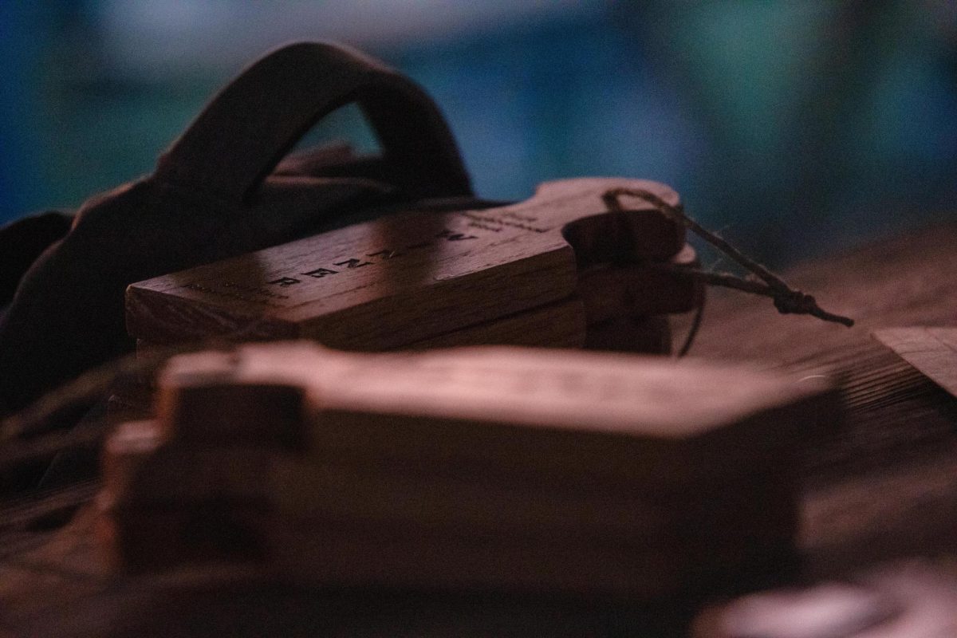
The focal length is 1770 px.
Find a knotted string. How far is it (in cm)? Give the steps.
Position in the image: (730, 281)
Edges: (608, 191), (848, 326)
Apparent size = sqrt((848 - 608)^2 + (326 - 191)^2) = 275 px
Physical size: about 5.7 cm
Distance = focal length * physical size / apparent size = 1770 * 5.7 / 275 = 36.7 cm
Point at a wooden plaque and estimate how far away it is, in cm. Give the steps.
Position in the image: (467, 469)
Edges: (105, 469), (789, 469)
Apparent size = 789 - 105 = 684 px
Physical size: about 9.6 cm
Distance = focal length * physical size / apparent size = 1770 * 9.6 / 684 = 24.8 cm
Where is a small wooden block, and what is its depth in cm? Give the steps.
Position in the image: (423, 273)
Edges: (126, 312), (681, 235)
Apparent size = sqrt((681 - 126)^2 + (312 - 235)^2) = 560 px
Physical size: about 10.9 cm
Distance = focal length * physical size / apparent size = 1770 * 10.9 / 560 = 34.5 cm
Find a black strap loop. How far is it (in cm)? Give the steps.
Position in the image: (296, 109)
Edges: (161, 158), (445, 124)
Apparent size = sqrt((445 - 161)^2 + (158 - 124)^2) = 286 px
Physical size: about 6.6 cm
Distance = focal length * physical size / apparent size = 1770 * 6.6 / 286 = 40.8 cm
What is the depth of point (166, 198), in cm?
40.0
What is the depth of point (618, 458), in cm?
23.8
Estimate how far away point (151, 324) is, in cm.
33.6
